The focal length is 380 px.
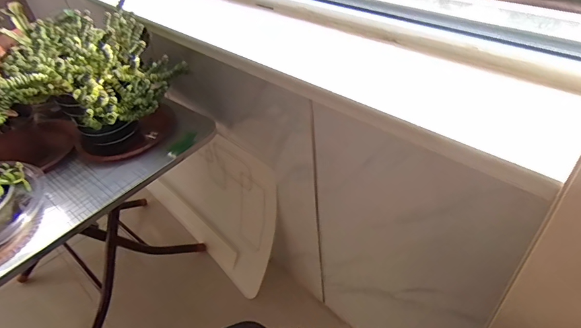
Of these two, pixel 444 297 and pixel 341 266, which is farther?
pixel 341 266

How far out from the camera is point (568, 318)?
1.231 feet

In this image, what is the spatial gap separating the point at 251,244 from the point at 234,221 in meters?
0.092

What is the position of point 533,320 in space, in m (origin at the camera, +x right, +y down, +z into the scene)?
(0.257, 0.165, 0.404)

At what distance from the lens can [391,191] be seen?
0.607 metres

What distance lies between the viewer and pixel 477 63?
541mm

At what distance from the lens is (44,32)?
0.700 metres

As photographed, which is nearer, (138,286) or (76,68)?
(76,68)

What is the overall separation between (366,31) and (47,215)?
0.663 m

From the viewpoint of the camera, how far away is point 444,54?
57.0 centimetres

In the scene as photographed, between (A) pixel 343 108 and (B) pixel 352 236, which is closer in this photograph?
(A) pixel 343 108

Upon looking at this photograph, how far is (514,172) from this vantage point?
14.78 inches

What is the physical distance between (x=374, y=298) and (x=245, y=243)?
411 millimetres

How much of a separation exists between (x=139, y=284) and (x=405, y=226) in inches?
37.05

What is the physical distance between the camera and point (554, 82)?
499 millimetres

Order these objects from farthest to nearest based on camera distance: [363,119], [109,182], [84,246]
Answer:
1. [84,246]
2. [109,182]
3. [363,119]

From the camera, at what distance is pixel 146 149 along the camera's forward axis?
31.49 inches

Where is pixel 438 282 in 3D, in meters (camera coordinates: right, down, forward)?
(0.251, 0.201, 0.647)

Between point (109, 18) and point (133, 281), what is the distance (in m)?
0.828

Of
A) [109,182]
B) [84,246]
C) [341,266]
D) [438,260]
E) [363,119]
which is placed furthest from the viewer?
[84,246]

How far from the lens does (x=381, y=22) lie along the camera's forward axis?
0.615 metres

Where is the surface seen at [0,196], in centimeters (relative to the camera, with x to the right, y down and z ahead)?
(-47.5, 5.3, 62.3)

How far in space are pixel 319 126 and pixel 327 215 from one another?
223 mm
